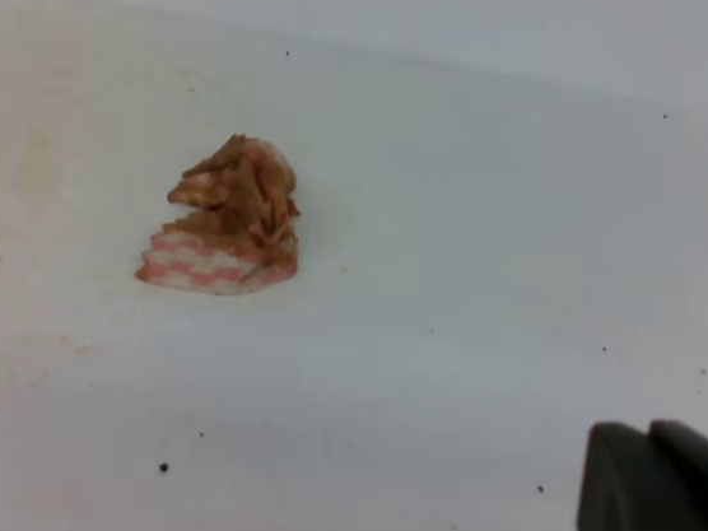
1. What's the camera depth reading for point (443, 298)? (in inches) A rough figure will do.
About 17 in.
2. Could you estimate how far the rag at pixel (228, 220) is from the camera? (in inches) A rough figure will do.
About 16 in.
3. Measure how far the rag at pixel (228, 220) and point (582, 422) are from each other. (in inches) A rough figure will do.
About 8 in.
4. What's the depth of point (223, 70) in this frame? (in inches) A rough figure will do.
About 23 in.
